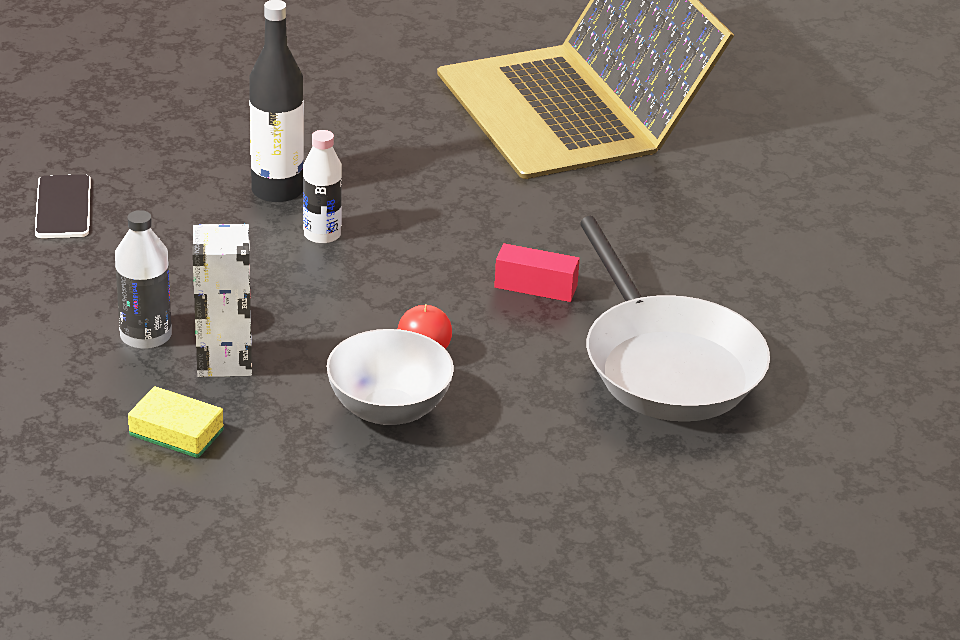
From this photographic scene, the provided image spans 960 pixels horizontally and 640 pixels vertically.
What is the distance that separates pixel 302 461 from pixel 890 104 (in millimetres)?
1275

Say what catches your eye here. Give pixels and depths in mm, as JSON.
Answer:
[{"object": "pan", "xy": [672, 349], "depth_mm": 2979}, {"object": "block", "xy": [536, 272], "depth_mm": 3050}]

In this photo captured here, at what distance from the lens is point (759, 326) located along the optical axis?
119.56 inches

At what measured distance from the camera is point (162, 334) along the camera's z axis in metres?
2.938

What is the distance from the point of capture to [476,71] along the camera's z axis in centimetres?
354.2

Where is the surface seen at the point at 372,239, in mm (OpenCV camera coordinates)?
(-153, -114, 3167)

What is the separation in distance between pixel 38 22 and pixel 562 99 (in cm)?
87.4

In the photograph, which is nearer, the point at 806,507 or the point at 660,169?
the point at 806,507

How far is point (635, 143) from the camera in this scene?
3.386m

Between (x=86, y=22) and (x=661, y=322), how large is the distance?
119.4cm

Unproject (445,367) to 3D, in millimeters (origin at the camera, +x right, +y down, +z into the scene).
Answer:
(-44, 61, 2852)

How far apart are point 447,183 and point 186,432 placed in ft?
2.355

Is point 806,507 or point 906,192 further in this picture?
point 906,192

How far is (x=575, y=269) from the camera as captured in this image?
3.050 metres

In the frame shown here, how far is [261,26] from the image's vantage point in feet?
11.991

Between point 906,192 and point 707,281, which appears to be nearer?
point 707,281

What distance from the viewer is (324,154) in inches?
121.33

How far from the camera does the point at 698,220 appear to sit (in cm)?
324.3
